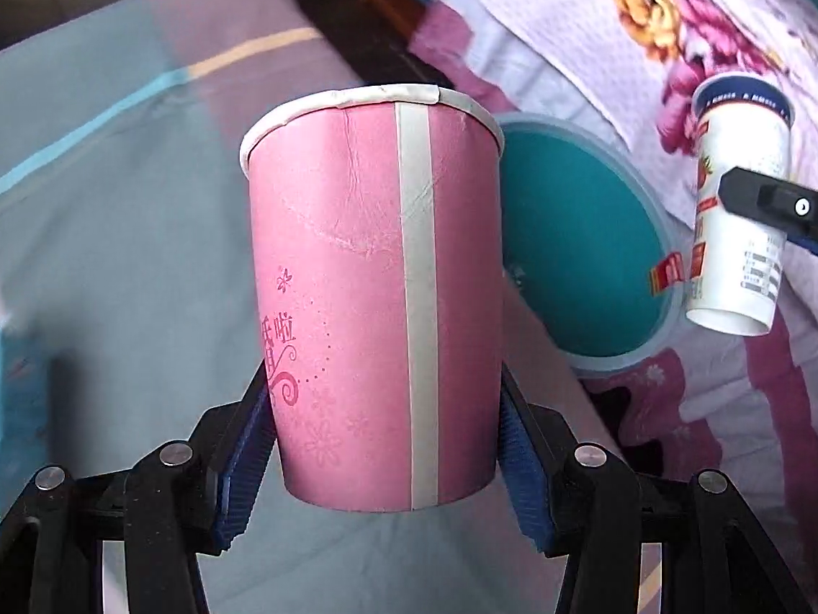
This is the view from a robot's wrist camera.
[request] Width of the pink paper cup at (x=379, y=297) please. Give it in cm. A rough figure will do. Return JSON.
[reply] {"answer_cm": 5}
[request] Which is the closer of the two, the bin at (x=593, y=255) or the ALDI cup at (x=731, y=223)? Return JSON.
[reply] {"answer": "ALDI cup"}
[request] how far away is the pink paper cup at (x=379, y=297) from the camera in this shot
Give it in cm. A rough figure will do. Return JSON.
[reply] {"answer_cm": 8}
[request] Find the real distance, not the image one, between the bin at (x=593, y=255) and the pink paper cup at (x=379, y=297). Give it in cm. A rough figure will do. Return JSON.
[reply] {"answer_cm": 43}
